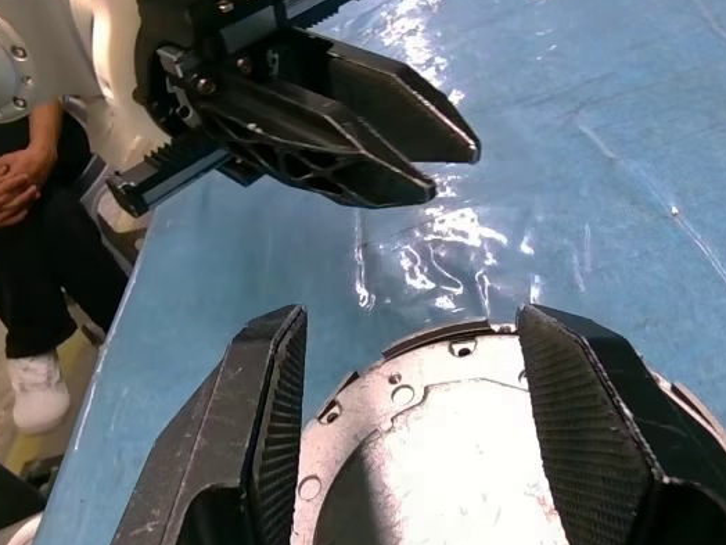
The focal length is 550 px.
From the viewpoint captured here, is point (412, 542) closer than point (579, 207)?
Yes

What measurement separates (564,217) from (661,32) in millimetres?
117

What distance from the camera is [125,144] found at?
166mm

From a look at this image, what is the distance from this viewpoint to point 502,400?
10.3cm

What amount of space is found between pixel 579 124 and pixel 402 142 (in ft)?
0.330

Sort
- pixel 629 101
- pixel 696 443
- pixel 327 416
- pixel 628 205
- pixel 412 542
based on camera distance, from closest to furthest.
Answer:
pixel 696 443 < pixel 412 542 < pixel 327 416 < pixel 628 205 < pixel 629 101

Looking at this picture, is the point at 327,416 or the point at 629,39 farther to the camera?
the point at 629,39

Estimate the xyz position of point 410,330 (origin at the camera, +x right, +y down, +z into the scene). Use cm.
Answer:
(1.5, 1.9, 17.7)

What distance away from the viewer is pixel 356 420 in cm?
10.9

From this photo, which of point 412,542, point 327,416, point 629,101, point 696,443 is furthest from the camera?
point 629,101

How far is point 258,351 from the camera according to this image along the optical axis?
3.12 inches

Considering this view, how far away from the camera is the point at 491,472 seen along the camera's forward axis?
9.6 cm

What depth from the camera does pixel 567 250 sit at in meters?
0.175

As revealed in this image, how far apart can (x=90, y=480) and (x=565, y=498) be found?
16.6 centimetres

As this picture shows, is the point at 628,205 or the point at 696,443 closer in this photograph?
the point at 696,443

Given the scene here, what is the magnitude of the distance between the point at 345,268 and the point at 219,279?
0.061m

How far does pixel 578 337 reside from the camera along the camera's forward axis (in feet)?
0.268

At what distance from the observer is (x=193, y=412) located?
0.070m

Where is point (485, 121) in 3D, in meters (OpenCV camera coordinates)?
(0.053, -0.065, 0.239)

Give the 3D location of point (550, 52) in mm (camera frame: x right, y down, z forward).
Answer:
(88, -103, 257)

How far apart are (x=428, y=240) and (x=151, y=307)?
0.416 ft

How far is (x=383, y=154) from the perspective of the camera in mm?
122

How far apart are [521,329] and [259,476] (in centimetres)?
5.7
